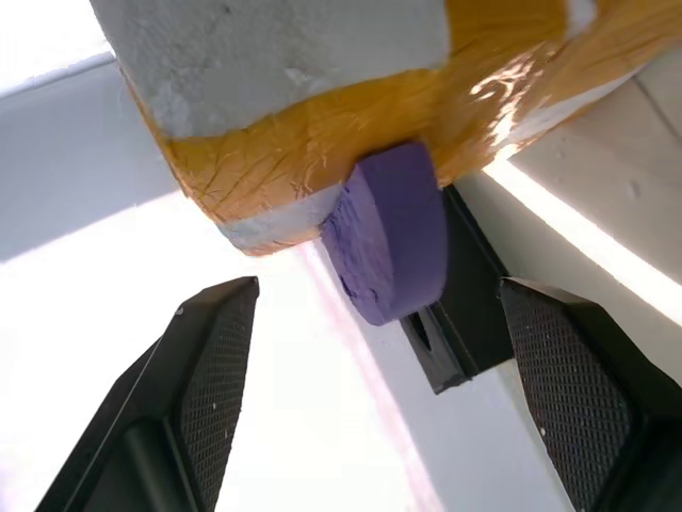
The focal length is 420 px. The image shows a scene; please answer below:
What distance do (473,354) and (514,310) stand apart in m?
0.294

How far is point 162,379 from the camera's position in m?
0.064

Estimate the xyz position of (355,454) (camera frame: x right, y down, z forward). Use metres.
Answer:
(0.020, 0.273, 0.580)

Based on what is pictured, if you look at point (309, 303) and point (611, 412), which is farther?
point (309, 303)

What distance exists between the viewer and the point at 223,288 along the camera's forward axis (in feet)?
0.291

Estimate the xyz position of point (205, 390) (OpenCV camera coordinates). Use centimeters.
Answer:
(-2.2, 2.2, 7.0)

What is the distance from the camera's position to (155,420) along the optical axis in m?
0.058

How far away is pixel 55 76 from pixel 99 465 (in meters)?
0.845

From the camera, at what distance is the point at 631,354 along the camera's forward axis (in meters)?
0.068

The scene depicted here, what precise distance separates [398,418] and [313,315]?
18.9 centimetres

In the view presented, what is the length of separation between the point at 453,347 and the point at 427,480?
0.997 ft

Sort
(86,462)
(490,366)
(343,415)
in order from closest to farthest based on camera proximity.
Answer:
(86,462)
(490,366)
(343,415)

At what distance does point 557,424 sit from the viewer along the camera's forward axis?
0.080 m

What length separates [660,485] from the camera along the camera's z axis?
6.0cm

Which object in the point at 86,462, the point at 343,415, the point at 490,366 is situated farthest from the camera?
the point at 343,415

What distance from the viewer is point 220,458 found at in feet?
0.251

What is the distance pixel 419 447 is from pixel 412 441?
0.040 feet

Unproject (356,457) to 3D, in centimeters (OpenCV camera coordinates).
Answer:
(2.1, 27.6, 57.9)

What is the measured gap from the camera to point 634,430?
0.201 ft

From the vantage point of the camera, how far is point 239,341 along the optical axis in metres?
0.089

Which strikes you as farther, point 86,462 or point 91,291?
point 91,291

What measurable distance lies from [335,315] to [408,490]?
0.856 ft

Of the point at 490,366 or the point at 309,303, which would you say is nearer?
the point at 490,366
